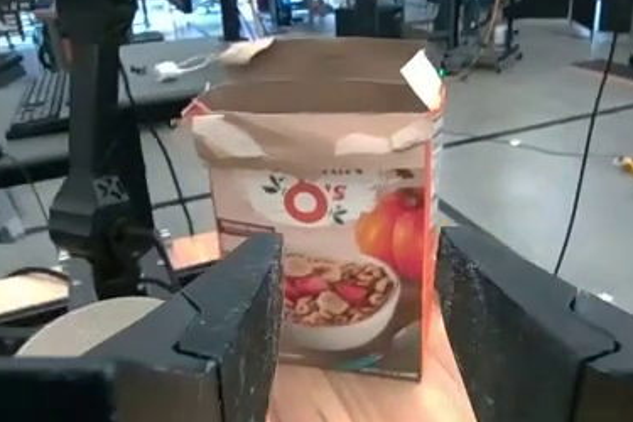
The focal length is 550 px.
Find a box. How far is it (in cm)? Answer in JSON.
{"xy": [316, 125], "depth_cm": 42.6}
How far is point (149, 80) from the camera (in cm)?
115.1
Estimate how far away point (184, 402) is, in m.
0.050
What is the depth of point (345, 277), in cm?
49.2
